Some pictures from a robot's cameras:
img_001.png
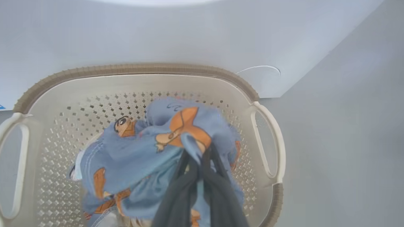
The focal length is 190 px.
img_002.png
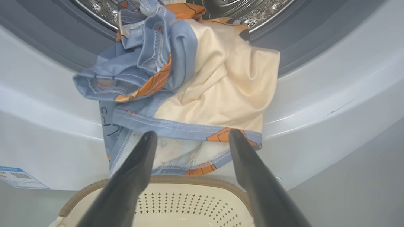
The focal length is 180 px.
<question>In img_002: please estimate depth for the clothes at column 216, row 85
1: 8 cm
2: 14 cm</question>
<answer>2</answer>
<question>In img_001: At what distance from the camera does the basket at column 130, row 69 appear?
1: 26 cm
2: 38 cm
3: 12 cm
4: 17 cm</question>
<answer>1</answer>
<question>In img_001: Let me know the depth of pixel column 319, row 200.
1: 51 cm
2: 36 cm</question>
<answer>2</answer>
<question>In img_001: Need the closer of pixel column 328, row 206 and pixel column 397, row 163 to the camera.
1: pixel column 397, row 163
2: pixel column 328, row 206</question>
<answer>2</answer>
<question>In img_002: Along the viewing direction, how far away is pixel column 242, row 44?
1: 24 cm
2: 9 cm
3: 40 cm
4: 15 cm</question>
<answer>4</answer>
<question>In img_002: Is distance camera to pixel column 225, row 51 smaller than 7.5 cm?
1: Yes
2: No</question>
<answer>2</answer>
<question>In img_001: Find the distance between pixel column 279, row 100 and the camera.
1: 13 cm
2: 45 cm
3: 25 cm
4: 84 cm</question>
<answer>2</answer>
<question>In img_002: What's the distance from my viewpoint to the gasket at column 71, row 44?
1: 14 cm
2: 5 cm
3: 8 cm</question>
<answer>1</answer>
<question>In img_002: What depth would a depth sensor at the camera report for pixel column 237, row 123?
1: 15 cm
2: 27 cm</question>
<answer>1</answer>
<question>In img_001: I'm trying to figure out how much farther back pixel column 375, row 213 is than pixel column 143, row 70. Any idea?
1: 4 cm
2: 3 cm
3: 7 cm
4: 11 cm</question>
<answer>4</answer>
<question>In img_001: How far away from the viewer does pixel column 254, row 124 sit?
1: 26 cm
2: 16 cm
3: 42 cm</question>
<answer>1</answer>
